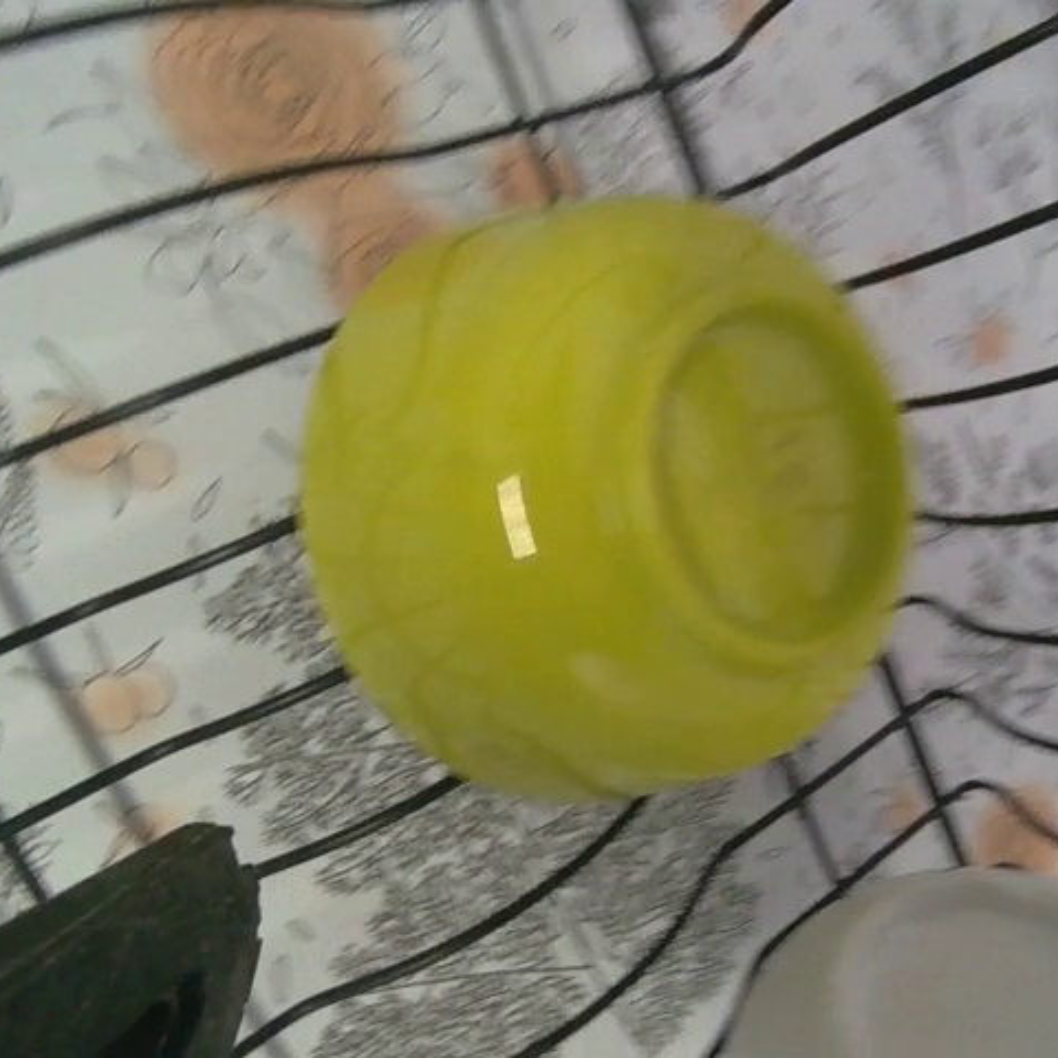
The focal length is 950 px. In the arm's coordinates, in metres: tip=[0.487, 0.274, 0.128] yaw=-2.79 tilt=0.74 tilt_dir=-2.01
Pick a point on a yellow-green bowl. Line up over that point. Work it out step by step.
Yellow-green bowl: at (607, 497)
Going straight down, the gripper lands at: (471, 772)
Error right in the image: about 0.008 m
Error up in the image: about 0.041 m
Image right, in the arm's axes = (cos(yaw), sin(yaw)) = (cos(-2.79), sin(-2.79)) = (-0.939, -0.344)
Image up, in the arm's axes = (-sin(yaw), cos(yaw)) = (0.344, -0.939)
Move = error right * image right + error up * image up = 0.008 * (-0.939, -0.344) + 0.041 * (0.344, -0.939) = (0.007, -0.041) m
Goal = tip + move = (0.487, 0.274) + (0.007, -0.041) = (0.494, 0.233) m
Length of the move = sqrt(0.007^2 + (-0.041)^2) = 0.042 m
Lined up to begin with (within 0.02 m)? 0.042 >= 0.02, so no
